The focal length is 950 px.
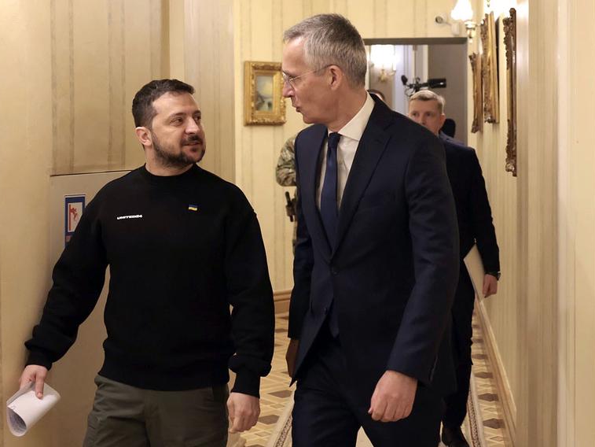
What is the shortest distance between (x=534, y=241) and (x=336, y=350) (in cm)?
103

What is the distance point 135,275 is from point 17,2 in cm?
92

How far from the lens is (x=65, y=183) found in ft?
10.9

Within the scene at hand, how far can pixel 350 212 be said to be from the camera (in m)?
2.67

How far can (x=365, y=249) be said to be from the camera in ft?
8.74

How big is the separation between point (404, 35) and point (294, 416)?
26.7 feet

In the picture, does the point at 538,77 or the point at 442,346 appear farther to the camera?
the point at 538,77

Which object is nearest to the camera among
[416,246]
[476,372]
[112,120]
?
[416,246]

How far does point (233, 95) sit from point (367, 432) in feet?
9.32

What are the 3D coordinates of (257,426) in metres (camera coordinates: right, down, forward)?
(-0.24, 1.20, 5.64)

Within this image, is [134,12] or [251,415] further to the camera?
[134,12]

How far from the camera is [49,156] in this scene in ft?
10.5

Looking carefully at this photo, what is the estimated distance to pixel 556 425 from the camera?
3253mm

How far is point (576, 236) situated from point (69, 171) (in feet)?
5.70

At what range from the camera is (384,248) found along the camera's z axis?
267 centimetres

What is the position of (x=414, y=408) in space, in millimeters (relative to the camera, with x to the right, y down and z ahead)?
(334, 526, 2731)

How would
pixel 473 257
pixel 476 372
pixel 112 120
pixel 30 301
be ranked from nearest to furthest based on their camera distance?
pixel 30 301 < pixel 112 120 < pixel 473 257 < pixel 476 372

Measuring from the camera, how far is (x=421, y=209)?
2.57 metres

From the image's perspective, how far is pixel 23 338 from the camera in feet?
9.92

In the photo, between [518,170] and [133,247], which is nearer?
[133,247]

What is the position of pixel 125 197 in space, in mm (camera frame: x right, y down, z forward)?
(-551, -84, 3043)

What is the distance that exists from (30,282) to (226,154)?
1.99 meters

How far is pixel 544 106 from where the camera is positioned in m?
3.30
